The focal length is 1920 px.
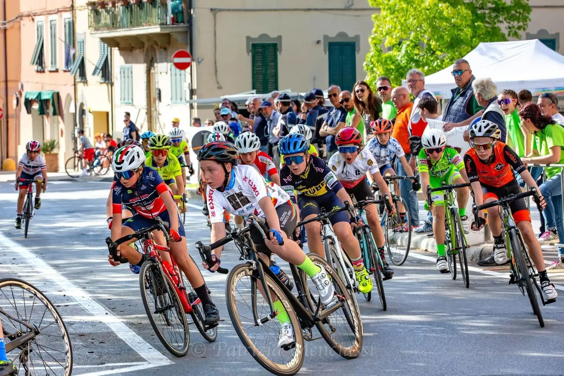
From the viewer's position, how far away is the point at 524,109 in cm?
2237

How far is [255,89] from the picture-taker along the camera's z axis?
69625 mm

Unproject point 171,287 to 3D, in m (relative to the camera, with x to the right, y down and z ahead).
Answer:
(-0.86, 0.78, 14.94)

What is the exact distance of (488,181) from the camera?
18.2 metres

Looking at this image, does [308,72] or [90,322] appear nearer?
[90,322]

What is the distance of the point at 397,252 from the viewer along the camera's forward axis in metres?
23.6

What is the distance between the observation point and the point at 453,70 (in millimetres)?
24703

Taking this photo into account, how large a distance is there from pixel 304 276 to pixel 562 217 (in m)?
9.03

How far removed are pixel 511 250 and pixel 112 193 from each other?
348 centimetres

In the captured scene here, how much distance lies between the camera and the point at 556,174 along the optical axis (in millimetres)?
22328

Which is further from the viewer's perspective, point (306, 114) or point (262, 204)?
point (306, 114)

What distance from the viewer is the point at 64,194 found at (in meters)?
50.3

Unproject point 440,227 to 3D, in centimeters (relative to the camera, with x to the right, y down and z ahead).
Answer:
(174, 43, 2097)

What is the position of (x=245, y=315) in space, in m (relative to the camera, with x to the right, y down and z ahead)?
(-0.24, 0.85, 12.74)

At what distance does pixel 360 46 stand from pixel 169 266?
55.2 metres

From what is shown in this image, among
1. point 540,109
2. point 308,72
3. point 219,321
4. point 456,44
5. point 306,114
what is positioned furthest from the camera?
point 308,72

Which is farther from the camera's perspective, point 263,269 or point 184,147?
point 184,147

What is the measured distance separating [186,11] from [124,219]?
51.8m

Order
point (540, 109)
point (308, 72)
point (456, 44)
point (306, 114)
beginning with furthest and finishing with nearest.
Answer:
point (308, 72) > point (456, 44) > point (306, 114) > point (540, 109)

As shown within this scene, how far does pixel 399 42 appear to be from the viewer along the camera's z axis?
2566 inches

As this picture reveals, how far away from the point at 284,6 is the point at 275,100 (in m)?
35.1

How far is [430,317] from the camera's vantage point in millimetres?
16984

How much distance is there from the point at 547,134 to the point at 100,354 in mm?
8984
